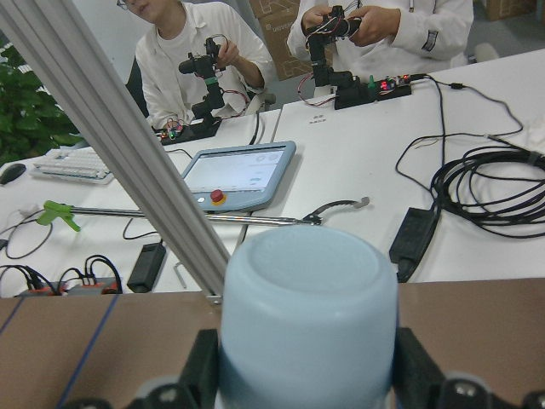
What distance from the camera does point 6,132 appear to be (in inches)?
97.41

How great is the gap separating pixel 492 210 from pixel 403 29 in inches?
28.68

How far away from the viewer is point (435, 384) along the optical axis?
113mm

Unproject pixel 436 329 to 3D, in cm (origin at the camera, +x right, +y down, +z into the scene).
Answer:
(19.9, 15.3, 48.5)

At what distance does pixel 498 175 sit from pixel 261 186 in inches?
18.15

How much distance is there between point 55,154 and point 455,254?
131.5 centimetres

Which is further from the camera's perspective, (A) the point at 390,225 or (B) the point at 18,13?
(A) the point at 390,225

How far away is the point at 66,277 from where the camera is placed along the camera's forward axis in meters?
0.876

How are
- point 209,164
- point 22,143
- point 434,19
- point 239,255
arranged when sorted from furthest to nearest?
point 22,143 > point 434,19 > point 209,164 > point 239,255

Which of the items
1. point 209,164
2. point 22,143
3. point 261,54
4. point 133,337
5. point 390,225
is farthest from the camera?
point 22,143

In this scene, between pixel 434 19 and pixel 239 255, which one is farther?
pixel 434 19

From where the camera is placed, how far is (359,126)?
96.5 centimetres

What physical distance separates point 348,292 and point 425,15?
130.6cm

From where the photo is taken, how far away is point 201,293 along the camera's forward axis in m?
0.646

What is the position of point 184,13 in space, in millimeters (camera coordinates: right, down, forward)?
(-307, -653, 1349)

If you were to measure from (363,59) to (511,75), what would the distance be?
0.483m

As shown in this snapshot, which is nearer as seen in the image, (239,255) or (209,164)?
(239,255)

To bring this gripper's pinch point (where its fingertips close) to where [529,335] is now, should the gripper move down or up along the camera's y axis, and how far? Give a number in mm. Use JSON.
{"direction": "down", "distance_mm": 91}

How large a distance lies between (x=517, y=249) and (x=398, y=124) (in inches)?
16.27

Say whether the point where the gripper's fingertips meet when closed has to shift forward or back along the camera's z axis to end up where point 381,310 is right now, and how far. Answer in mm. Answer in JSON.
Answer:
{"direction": "back", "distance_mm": 44}

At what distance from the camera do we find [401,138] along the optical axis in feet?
2.892

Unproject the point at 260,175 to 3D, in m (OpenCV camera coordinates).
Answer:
(-0.032, -0.065, 0.899)

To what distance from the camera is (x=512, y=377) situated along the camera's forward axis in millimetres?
424

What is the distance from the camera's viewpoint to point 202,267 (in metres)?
0.548

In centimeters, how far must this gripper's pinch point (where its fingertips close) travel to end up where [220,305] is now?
47.5

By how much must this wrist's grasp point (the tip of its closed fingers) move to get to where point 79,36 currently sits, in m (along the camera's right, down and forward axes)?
(-0.180, -0.203, 0.180)

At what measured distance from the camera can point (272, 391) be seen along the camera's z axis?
118 mm
